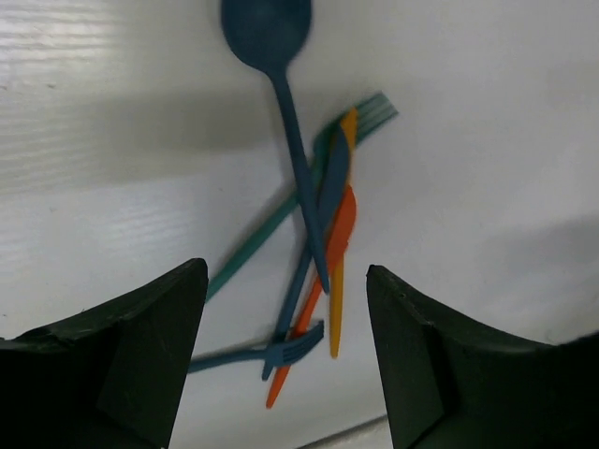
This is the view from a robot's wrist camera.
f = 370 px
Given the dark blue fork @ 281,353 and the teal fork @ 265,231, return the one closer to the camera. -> The teal fork sits closer.
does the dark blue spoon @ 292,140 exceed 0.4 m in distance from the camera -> No.
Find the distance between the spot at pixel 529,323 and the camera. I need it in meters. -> Close to 0.367 m.
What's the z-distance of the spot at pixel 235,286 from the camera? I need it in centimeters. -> Looks like 22.6 cm.
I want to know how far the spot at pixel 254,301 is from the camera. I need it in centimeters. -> It's roughly 23.6 cm from the lens.
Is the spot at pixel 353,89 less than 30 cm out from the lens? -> Yes.
